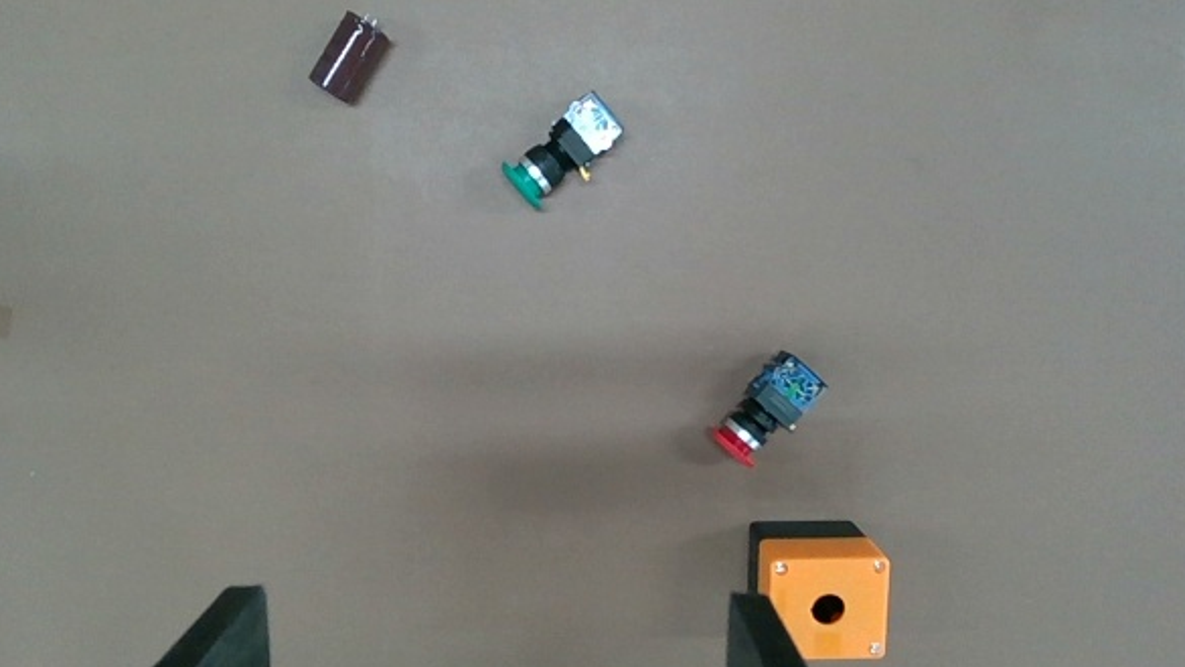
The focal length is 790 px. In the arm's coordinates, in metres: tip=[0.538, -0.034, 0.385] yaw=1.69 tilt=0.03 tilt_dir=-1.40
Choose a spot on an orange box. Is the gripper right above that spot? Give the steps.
Orange box: at (823, 572)
Where the gripper would land: (549, 344)
Error right in the picture ~ 0.177 m
Error up in the picture ~ -0.141 m
Picture right, in the arm's axes = (cos(yaw), sin(yaw)) = (cos(1.69), sin(1.69)) = (-0.119, 0.993)
Picture up, in the arm's axes = (-sin(yaw), cos(yaw)) = (-0.993, -0.119)
Move = error right * picture right + error up * picture up = 0.177 * (-0.119, 0.993) + (-0.141) * (-0.993, -0.119) = (0.119, 0.193) m
Target = tip + move = (0.538, -0.034) + (0.119, 0.193) = (0.657, 0.159) m
Length of the move = sqrt(0.119**2 + 0.193**2) = 0.227 m
Lined up (within 0.02 m)? 0.227 >= 0.02, so no
